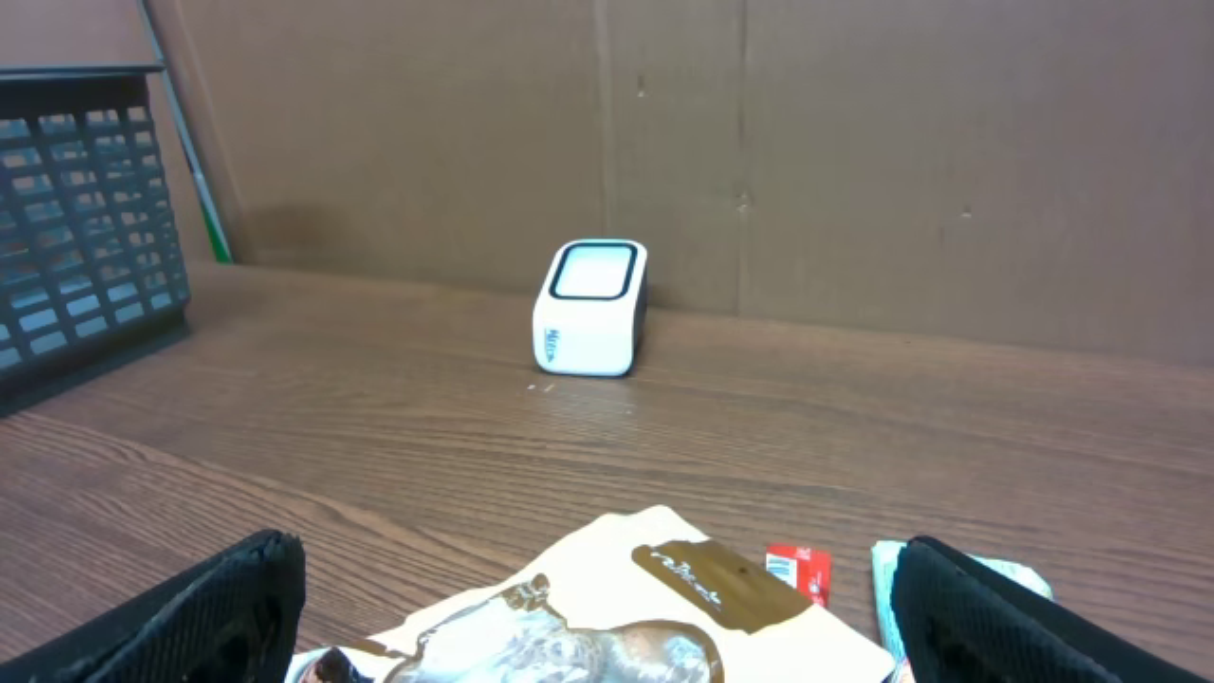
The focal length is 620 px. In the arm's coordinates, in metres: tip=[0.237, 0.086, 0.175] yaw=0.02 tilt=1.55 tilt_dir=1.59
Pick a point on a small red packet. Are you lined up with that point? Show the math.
Small red packet: pixel (799, 566)
Spot straight below the gripper: below the picture
Gap right in the picture ≈ 0.093 m
Gap up in the picture ≈ 0.173 m
Picture right, in the arm's axes = (cos(yaw), sin(yaw)) = (cos(0.02), sin(0.02)) = (1.000, 0.020)
Picture up, in the arm's axes = (-sin(yaw), cos(yaw)) = (-0.020, 1.000)
Move = gap right * picture right + gap up * picture up = 0.093 * (1.000, 0.020) + 0.173 * (-0.020, 1.000) = (0.090, 0.175) m
Target = tip + move = (0.237, 0.086) + (0.090, 0.175) = (0.327, 0.261) m
Length of the move = sqrt(0.090^2 + 0.175^2) = 0.197 m
Lined up (within 0.02 m)? 0.197 >= 0.02, so no
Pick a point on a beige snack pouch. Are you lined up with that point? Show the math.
Beige snack pouch: pixel (638, 606)
Spot straight below the gripper: below the picture
Gap right in the picture ≈ 0.007 m
Gap up in the picture ≈ 0.132 m
Picture right, in the arm's axes = (cos(yaw), sin(yaw)) = (cos(0.02), sin(0.02)) = (1.000, 0.020)
Picture up, in the arm's axes = (-sin(yaw), cos(yaw)) = (-0.020, 1.000)
Move = gap right * picture right + gap up * picture up = 0.007 * (1.000, 0.020) + 0.132 * (-0.020, 1.000) = (0.004, 0.132) m
Target = tip + move = (0.237, 0.086) + (0.004, 0.132) = (0.241, 0.218) m
Length of the move = sqrt(0.004^2 + 0.132^2) = 0.132 m
Lined up (within 0.02 m)? 0.132 >= 0.02, so no
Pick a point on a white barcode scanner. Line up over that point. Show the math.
White barcode scanner: pixel (588, 319)
Spot straight below the gripper: below the picture
Gap right in the picture ≈ -0.021 m
Gap up in the picture ≈ 0.411 m
Picture right, in the arm's axes = (cos(yaw), sin(yaw)) = (cos(0.02), sin(0.02)) = (1.000, 0.020)
Picture up, in the arm's axes = (-sin(yaw), cos(yaw)) = (-0.020, 1.000)
Move = gap right * picture right + gap up * picture up = -0.021 * (1.000, 0.020) + 0.411 * (-0.020, 1.000) = (-0.029, 0.411) m
Target = tip + move = (0.237, 0.086) + (-0.029, 0.411) = (0.208, 0.497) m
Length of the move = sqrt((-0.029)^2 + 0.411^2) = 0.412 m
Lined up to begin with (within 0.02 m)? 0.412 >= 0.02, so no
